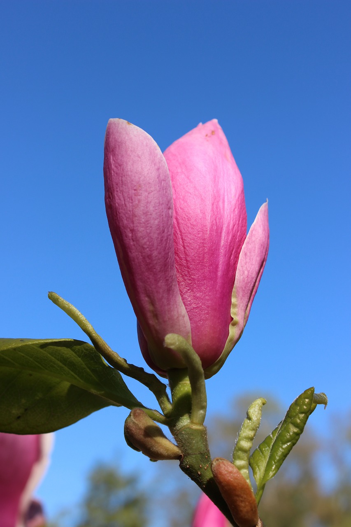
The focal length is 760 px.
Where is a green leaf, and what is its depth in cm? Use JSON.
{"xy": [283, 439], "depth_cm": 20.7}
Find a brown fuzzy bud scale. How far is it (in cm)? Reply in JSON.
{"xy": [148, 437], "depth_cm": 20.1}
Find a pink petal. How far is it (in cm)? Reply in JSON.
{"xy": [144, 235], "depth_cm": 20.6}
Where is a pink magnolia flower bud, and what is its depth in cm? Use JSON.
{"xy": [184, 239], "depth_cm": 21.8}
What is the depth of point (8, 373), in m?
0.23
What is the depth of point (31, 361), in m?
0.23
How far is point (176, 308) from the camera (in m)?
0.21
